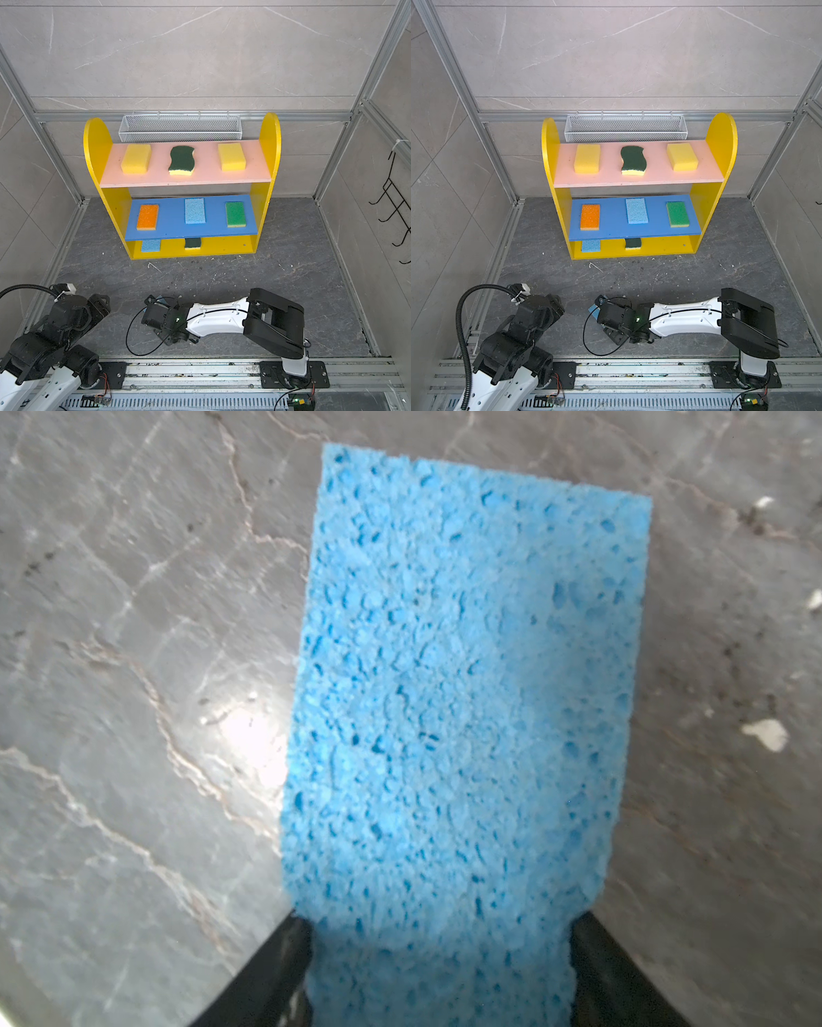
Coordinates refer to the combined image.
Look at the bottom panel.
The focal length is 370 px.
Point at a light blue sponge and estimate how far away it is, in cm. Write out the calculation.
Position in the image: (463, 664)
Opposite edges: (291, 731), (625, 768)
Apparent size = sqrt((625 - 291)^2 + (768 - 731)^2) = 336 px
Physical size: about 7.4 cm
Distance from the camera = focal length * physical size / apparent size = 370 * 7.4 / 336 = 8.1 cm
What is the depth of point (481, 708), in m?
0.081
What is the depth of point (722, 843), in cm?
10.6
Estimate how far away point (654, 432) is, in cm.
10.4
